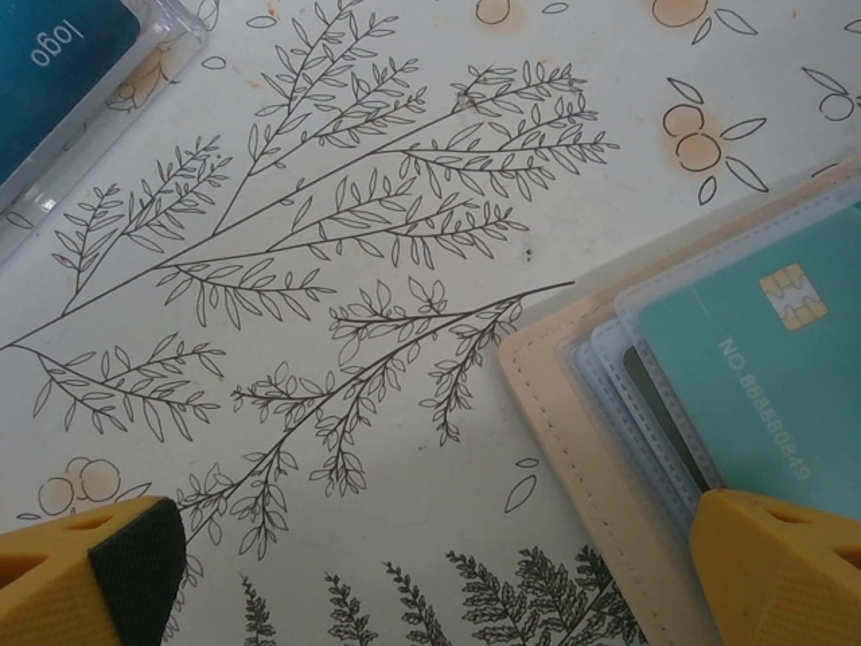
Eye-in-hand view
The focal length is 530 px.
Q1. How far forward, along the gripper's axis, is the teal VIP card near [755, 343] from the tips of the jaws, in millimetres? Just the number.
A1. 17

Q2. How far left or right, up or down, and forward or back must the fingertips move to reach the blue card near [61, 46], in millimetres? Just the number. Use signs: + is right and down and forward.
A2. (-83, -77, +60)

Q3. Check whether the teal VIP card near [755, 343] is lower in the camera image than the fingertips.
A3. no

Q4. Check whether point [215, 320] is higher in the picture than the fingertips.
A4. yes

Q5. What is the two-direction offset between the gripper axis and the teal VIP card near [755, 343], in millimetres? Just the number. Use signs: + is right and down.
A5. (+59, -27)

